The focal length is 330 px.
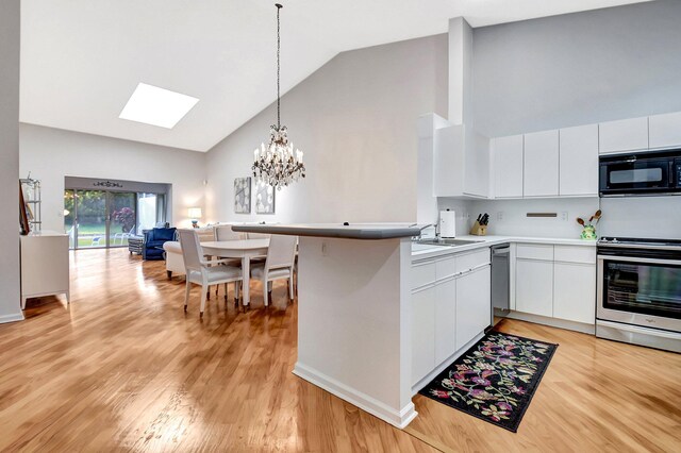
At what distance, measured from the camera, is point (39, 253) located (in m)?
3.68

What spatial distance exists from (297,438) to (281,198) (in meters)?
6.18

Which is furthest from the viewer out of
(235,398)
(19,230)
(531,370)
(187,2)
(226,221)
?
(226,221)

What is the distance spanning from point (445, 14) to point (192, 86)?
4.89 m

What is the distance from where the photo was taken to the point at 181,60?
5.76 meters

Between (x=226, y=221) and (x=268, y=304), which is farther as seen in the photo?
(x=226, y=221)

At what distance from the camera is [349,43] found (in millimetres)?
5664

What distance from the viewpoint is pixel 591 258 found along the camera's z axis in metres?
3.04

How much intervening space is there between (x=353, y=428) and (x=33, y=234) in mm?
4354

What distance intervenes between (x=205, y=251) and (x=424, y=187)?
8.64 feet

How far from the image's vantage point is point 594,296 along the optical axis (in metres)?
3.02

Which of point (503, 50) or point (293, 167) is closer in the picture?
point (503, 50)

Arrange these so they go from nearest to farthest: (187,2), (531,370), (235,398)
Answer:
(235,398) < (531,370) < (187,2)

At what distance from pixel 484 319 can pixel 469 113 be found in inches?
105

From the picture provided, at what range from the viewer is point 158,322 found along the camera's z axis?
10.9 feet

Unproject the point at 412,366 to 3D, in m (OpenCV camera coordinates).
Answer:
(0.42, 0.82, 1.93)

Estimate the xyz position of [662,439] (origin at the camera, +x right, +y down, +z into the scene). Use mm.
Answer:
(1618, 1072, 1649)

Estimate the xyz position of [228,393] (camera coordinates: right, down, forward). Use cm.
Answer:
(-69, 104, 203)

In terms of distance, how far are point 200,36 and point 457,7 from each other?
3.92m

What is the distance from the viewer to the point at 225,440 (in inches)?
63.7

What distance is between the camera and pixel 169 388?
2090 millimetres

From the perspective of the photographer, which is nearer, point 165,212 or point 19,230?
point 19,230

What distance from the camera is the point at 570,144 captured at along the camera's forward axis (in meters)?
3.37
